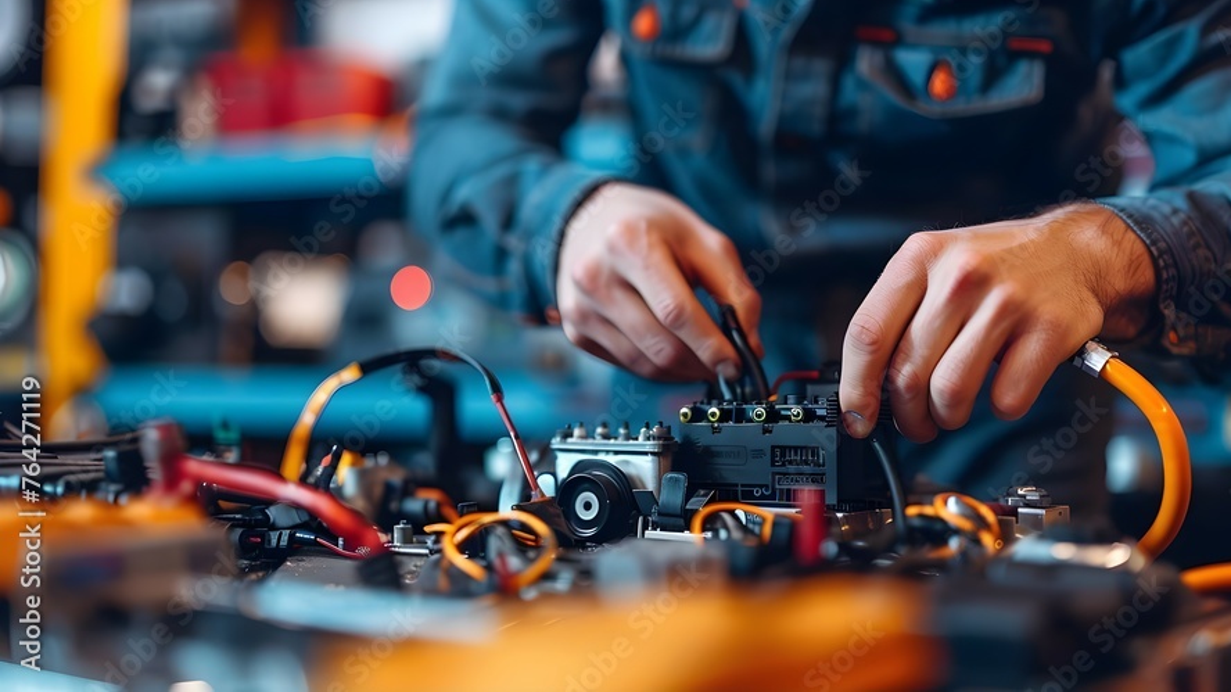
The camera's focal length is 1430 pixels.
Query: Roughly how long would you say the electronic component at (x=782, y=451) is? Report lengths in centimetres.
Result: around 9.3 centimetres
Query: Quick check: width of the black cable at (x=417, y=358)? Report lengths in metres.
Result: About 0.007 metres.
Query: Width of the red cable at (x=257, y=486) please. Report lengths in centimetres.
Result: 1.1 centimetres, roughly.
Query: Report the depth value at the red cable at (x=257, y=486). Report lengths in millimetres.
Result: Approximately 620 millimetres.
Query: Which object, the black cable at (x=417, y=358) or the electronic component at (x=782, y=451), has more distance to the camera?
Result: The black cable is the more distant one.
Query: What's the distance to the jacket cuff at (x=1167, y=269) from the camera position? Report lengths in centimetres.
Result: Somewhere near 83.0 centimetres.
